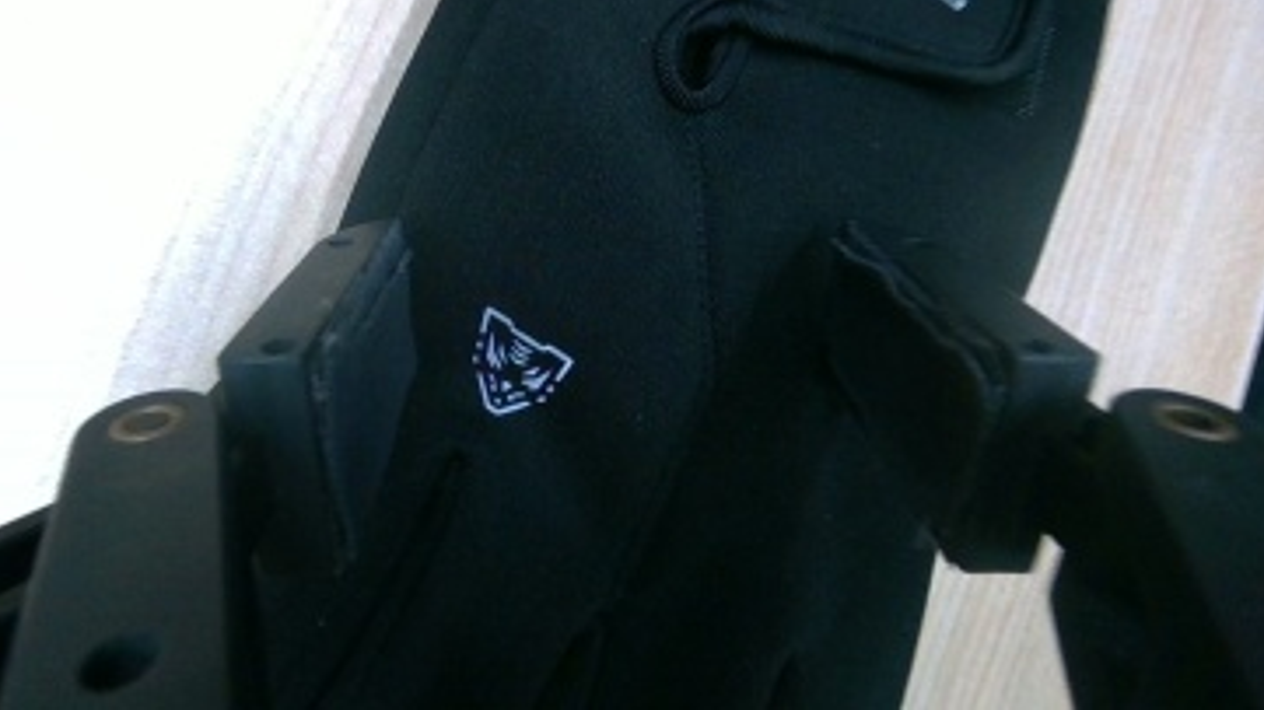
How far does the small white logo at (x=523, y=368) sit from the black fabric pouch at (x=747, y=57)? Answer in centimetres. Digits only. 5.0
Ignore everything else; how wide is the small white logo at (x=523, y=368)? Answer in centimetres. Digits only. 1.1
